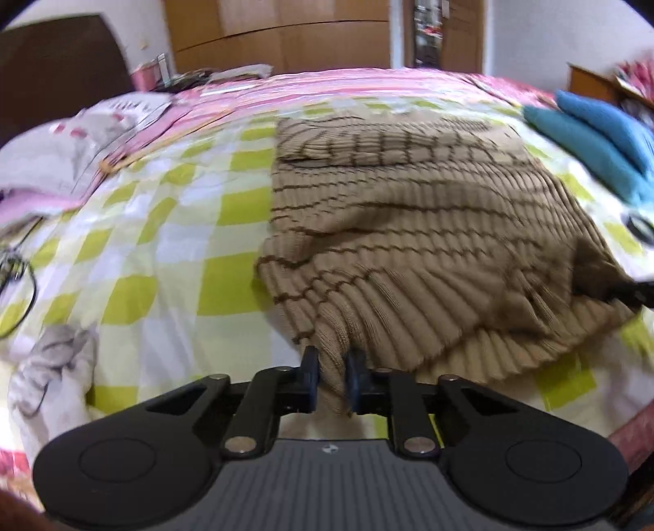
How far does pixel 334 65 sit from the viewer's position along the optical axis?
189.2cm

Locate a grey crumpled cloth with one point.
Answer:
(53, 363)

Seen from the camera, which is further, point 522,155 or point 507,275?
point 522,155

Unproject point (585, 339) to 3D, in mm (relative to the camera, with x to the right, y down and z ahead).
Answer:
(175, 38, 150)

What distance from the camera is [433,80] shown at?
0.844 m

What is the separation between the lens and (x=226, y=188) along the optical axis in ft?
1.078

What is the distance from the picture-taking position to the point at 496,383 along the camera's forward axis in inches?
5.93

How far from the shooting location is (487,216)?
252mm

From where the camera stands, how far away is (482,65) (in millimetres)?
2280

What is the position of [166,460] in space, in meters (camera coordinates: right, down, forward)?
(-0.035, 0.038, 0.050)

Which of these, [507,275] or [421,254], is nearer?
[507,275]

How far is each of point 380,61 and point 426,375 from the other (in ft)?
8.239

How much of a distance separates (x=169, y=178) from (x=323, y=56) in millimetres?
2146

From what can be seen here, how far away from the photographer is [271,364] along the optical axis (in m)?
0.184

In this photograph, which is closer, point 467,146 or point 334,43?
point 467,146

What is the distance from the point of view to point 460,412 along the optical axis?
72 millimetres

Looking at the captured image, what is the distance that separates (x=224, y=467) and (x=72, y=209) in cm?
53.6

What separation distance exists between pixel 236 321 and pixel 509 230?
0.242 m
